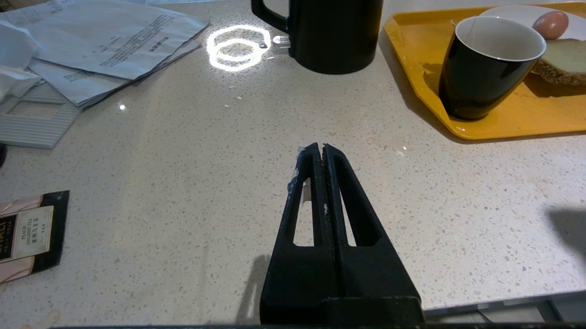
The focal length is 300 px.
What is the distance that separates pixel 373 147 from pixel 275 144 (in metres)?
0.118

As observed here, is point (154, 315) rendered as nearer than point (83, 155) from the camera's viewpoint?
Yes

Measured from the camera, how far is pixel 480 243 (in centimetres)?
28.4

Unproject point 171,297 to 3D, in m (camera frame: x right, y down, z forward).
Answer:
(-0.108, 0.116, 0.263)

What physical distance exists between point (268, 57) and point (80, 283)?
0.383 metres

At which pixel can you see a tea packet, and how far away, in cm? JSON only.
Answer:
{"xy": [29, 236], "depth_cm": 29.5}

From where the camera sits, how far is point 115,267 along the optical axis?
28.0 centimetres

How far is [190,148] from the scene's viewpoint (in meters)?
0.363

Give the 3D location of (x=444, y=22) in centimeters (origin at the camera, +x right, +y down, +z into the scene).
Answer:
(26.9, -25.9, 52.1)

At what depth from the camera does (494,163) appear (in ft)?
1.111

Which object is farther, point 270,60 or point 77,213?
point 270,60

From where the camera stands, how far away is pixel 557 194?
0.314 meters

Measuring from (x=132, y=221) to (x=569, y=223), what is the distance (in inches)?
17.52

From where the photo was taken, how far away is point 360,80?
0.434m

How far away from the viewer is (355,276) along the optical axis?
0.075 m

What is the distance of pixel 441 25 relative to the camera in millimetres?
517

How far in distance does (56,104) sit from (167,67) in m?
0.162
